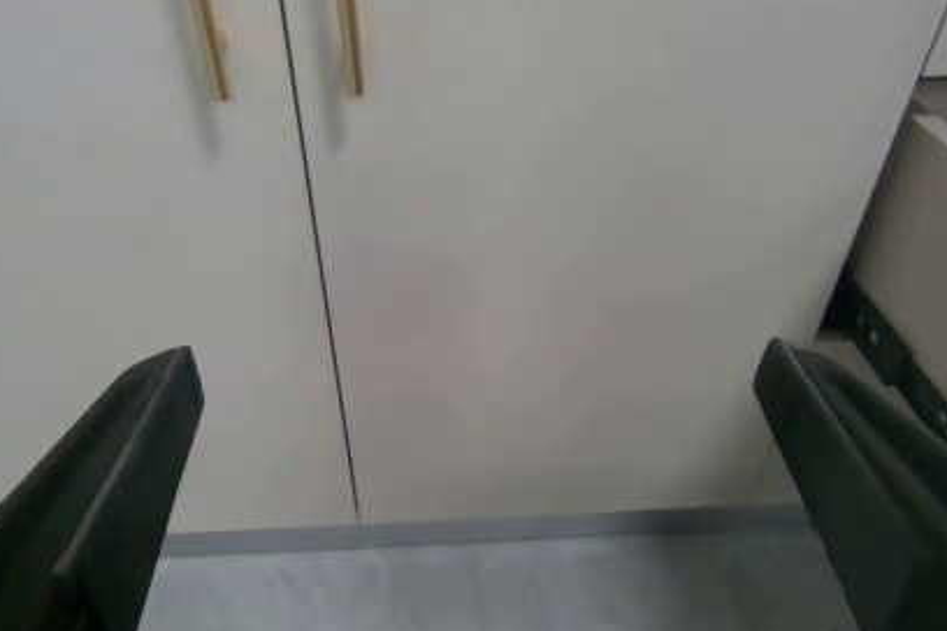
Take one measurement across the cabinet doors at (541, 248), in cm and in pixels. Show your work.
Real size ≈ 39.8 cm
Opposite edges: (326, 248), (846, 248)
Apparent size = 846 - 326 = 520 px
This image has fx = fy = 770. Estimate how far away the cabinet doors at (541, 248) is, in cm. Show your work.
Depth = focal length * real size / apparent size = 770 * 39.8 / 520 = 58.9 cm
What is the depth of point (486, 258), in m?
0.571
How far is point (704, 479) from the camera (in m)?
0.770
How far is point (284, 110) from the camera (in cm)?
48.2
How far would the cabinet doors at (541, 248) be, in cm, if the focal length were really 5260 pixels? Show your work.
Depth = focal length * real size / apparent size = 5260 * 39.8 / 520 = 402.6 cm
